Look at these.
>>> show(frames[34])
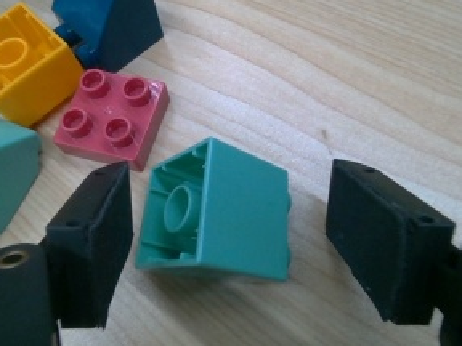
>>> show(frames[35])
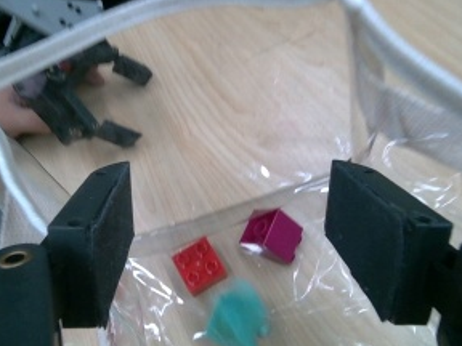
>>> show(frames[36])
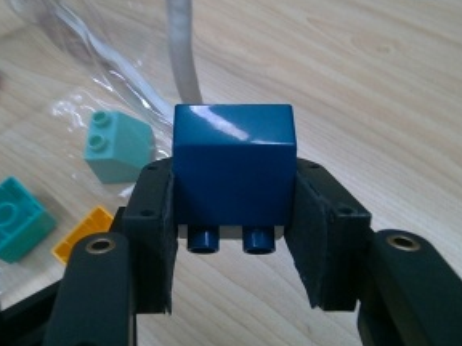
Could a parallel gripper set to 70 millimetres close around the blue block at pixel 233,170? Yes.
